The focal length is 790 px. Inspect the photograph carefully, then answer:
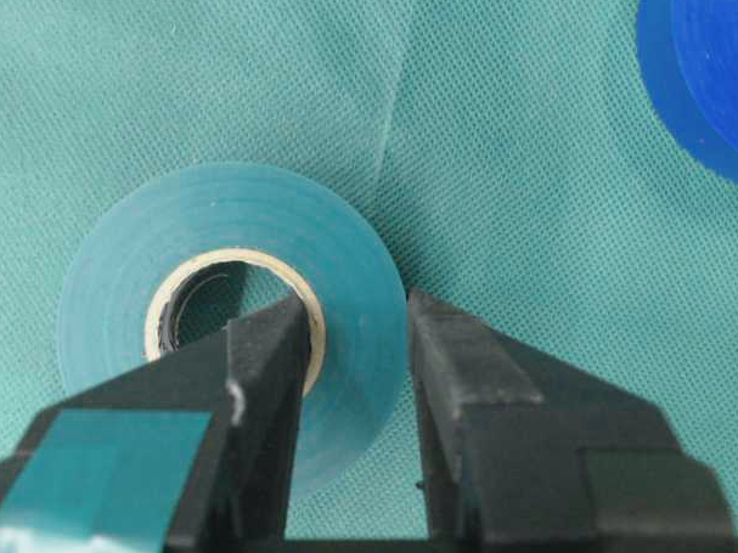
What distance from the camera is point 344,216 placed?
159mm

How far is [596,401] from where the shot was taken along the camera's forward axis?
91mm

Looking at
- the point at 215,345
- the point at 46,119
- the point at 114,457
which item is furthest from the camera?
the point at 46,119

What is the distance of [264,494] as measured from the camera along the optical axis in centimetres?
11.5

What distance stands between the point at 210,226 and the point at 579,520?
0.10 meters

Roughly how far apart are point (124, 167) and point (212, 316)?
0.126 feet

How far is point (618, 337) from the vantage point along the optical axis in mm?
186

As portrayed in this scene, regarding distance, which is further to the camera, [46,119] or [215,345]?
[46,119]

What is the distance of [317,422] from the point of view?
160mm

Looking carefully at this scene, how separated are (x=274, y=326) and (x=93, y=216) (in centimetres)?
7.2

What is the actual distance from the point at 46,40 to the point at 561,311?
0.13m

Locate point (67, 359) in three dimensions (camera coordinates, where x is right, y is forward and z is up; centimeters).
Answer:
(-6.0, 15.7, -1.6)

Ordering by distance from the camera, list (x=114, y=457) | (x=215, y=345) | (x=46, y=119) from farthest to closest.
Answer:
(x=46, y=119) > (x=215, y=345) > (x=114, y=457)

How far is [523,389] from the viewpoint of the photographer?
96 millimetres

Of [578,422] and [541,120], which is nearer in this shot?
[578,422]

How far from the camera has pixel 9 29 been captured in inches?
6.81

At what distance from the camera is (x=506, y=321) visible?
0.18m

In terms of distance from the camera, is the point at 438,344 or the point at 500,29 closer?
the point at 438,344

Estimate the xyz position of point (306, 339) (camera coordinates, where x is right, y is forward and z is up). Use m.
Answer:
(-0.011, 0.146, -0.012)

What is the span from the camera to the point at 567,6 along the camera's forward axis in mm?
183

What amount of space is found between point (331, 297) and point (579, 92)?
7.7 cm

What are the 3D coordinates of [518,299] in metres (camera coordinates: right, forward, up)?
(0.035, 0.184, -0.005)
